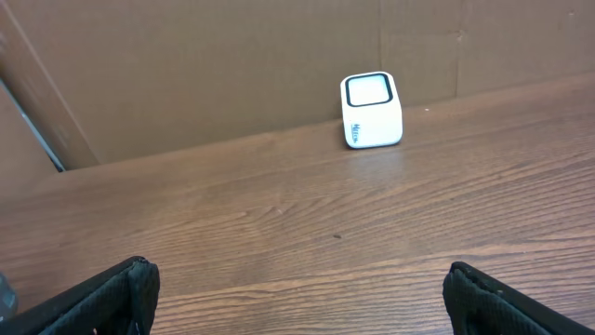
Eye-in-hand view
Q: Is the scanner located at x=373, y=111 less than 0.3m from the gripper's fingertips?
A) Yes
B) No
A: B)
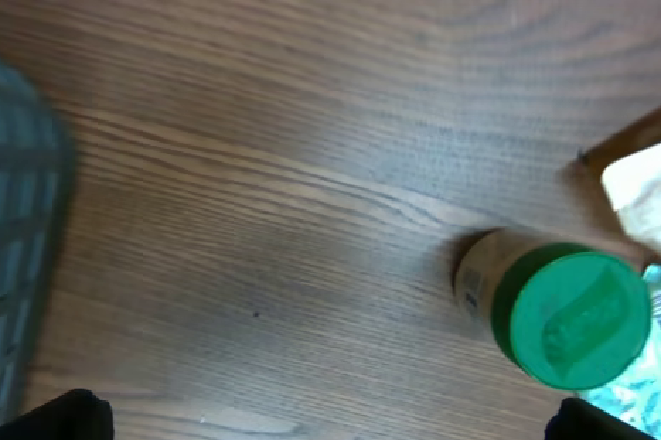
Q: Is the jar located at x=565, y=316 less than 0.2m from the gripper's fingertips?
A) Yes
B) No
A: A)
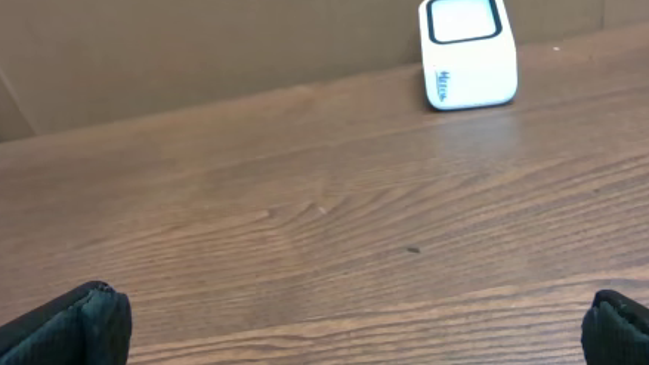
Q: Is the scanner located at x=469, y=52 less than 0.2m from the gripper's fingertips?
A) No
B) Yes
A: A)
